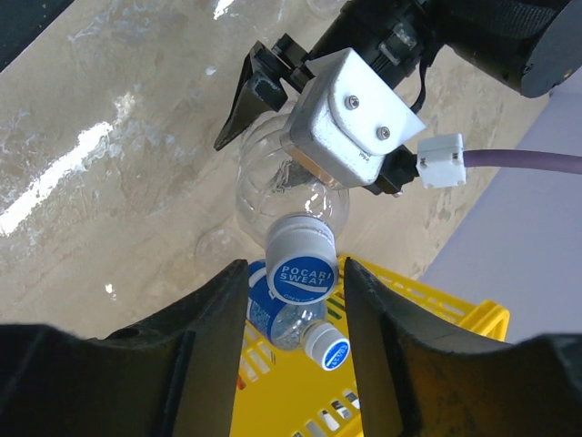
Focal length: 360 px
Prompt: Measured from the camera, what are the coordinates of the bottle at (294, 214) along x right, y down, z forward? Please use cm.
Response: -0.2, -0.4, 16.1

